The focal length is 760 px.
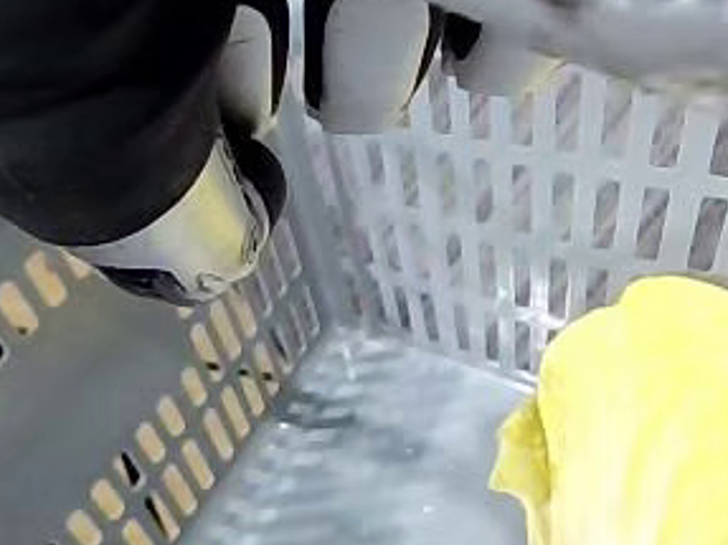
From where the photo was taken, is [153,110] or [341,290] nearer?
[153,110]

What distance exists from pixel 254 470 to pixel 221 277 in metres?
0.26

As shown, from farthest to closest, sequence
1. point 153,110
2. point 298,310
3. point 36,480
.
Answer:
point 298,310
point 36,480
point 153,110

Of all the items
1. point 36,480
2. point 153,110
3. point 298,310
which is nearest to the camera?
point 153,110

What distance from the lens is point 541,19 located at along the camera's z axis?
67mm

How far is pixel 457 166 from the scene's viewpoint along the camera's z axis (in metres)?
0.30

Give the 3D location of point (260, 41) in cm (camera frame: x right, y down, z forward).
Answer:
(-1.2, -2.7, 8.8)

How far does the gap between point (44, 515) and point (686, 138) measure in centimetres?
24.2

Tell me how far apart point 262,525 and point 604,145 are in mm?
202

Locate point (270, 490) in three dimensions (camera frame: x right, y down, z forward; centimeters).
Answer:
(-4.2, 9.4, 33.8)

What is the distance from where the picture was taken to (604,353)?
0.907ft

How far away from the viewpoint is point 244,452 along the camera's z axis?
344 millimetres

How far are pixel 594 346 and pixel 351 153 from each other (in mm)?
118

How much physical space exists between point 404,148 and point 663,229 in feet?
0.31

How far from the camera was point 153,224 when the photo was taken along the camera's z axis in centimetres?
8.0

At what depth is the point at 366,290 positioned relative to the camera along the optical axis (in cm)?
37.1

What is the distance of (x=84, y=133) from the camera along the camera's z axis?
0.211 ft

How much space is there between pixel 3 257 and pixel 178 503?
140mm

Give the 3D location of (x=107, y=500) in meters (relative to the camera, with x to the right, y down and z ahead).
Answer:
(-0.096, 0.085, 0.280)

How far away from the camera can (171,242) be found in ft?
0.28

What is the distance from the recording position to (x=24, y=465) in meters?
0.24
